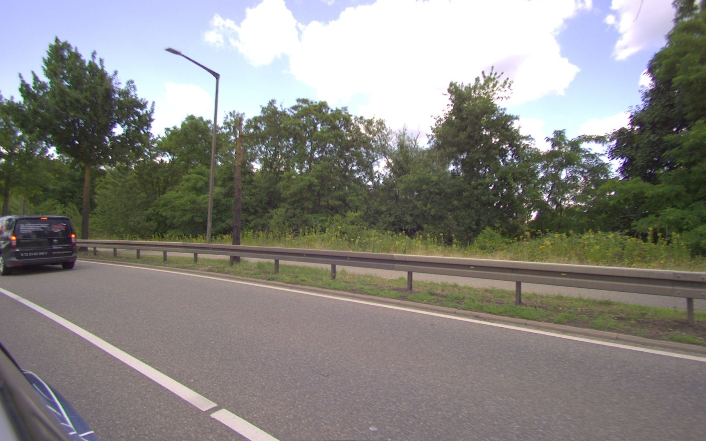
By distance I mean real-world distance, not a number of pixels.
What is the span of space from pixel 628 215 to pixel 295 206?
70.7 ft

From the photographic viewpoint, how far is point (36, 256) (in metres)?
9.79

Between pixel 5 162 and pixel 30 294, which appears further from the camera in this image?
pixel 5 162

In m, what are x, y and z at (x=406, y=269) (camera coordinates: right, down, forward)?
(1.07, 0.89, 6.72)

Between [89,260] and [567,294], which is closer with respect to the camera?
[567,294]

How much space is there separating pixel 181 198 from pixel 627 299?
97.7 feet

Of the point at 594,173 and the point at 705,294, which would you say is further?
the point at 594,173

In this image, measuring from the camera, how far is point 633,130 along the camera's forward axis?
18.7 metres

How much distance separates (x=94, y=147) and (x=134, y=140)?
6.13 ft

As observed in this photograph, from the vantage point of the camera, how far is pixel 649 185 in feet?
46.6

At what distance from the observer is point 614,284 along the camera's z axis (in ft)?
15.5

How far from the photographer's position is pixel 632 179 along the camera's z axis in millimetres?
16946

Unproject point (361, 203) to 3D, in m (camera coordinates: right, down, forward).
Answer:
(1.05, -1.19, 27.59)

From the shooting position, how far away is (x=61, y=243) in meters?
10.2

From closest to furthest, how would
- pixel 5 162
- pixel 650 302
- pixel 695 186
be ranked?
pixel 650 302, pixel 695 186, pixel 5 162

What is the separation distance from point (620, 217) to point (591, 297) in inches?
514

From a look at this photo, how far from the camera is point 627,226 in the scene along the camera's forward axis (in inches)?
655

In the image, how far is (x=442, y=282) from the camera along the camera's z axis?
9099 millimetres

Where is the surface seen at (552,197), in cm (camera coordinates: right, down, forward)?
(1053, -109, 1881)

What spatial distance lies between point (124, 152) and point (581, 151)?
23656 millimetres

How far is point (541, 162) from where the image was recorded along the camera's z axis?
19.3 m

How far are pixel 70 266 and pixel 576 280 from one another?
479 inches

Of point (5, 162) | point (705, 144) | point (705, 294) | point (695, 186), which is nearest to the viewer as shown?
point (705, 294)
